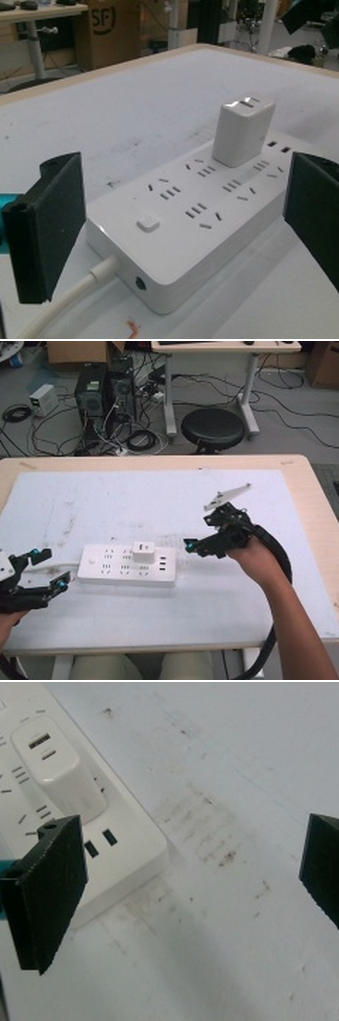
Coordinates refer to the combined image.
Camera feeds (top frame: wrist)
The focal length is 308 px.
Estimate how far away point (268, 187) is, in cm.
23.9
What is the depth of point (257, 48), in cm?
240.2
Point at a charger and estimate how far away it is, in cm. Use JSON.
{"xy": [242, 130], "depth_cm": 23.7}
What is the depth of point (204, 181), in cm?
24.3
